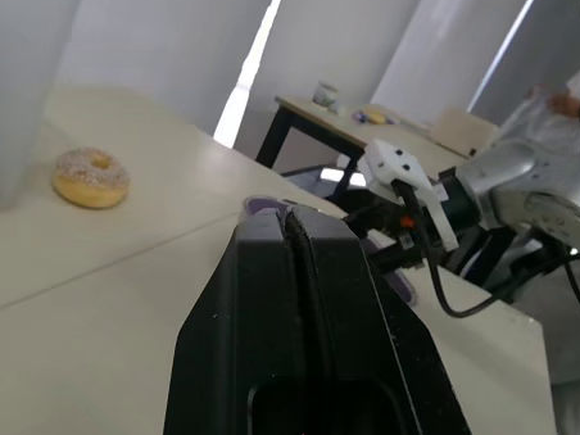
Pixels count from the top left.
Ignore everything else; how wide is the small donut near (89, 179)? 2.9in.
